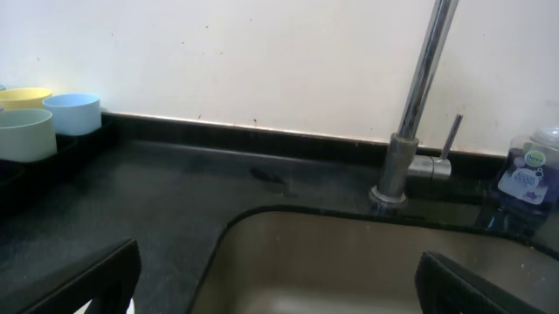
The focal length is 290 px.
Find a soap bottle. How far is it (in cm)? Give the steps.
Location: (525, 187)
Endpoints: (524, 136), (524, 213)
Apparent span = 213 - 136 = 77 px
Actual span ≈ 12.0 cm
Depth = focal length · actual span / apparent span = 290 · 12.0 / 77 = 45.2 cm
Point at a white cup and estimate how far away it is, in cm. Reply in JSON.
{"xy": [28, 138], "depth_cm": 35.1}
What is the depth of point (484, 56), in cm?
44.8
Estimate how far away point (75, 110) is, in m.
0.43
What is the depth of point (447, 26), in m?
0.33
